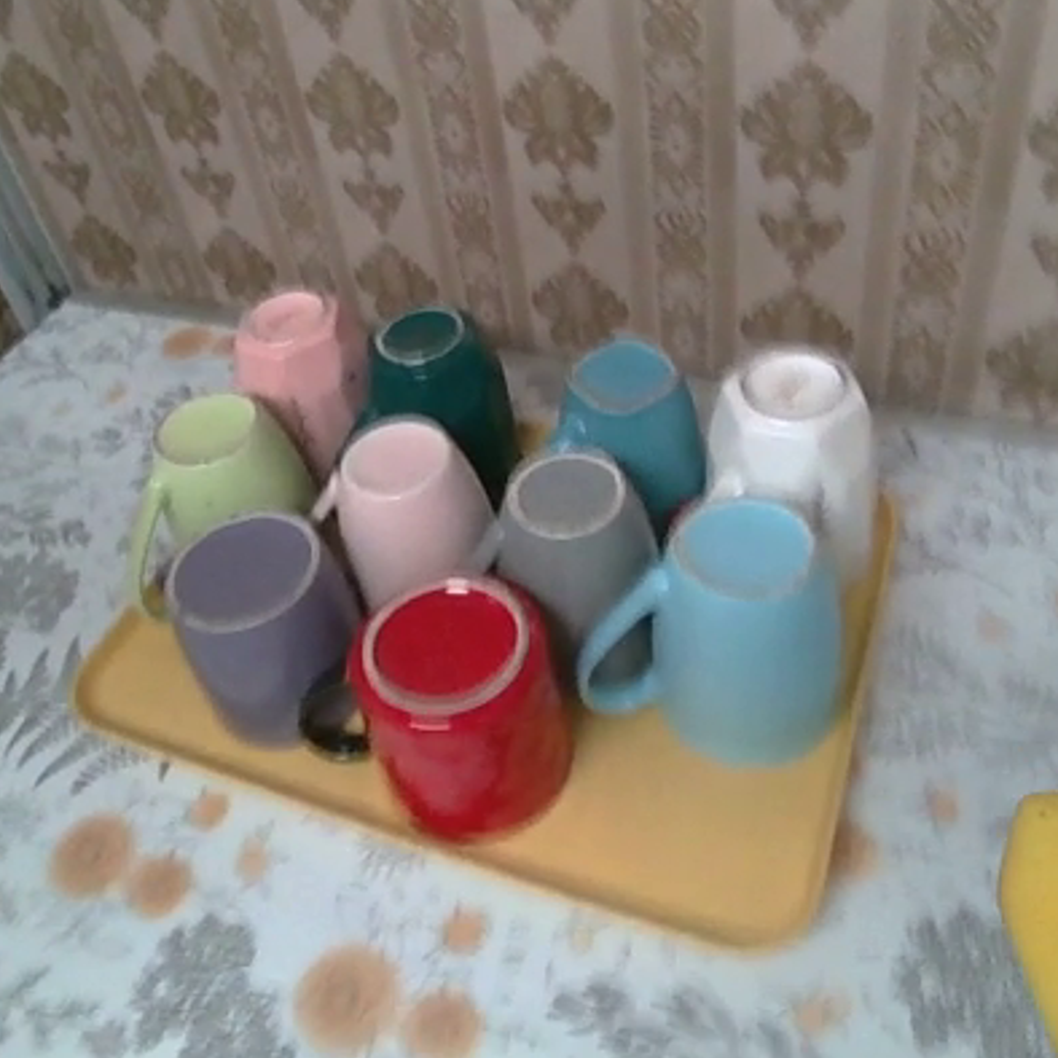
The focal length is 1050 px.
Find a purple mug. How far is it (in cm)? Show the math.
Pixel: (256, 616)
Endpoints: (216, 527), (308, 697)
Apparent size = sqrt((308 - 216)^2 + (697 - 527)^2) = 193 px
Physical size: about 9.2 cm
Distance from the camera = focal length * physical size / apparent size = 1050 * 9.2 / 193 = 50.1 cm
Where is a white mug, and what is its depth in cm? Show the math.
Pixel: (793, 439)
Endpoints: (707, 461), (876, 461)
Apparent size = 876 - 707 = 169 px
Physical size: about 7.5 cm
Distance from the camera = focal length * physical size / apparent size = 1050 * 7.5 / 169 = 46.6 cm
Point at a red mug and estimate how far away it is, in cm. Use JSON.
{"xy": [465, 707], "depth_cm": 40.8}
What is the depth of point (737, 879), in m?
0.426
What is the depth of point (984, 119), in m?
0.512
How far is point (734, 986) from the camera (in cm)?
39.8
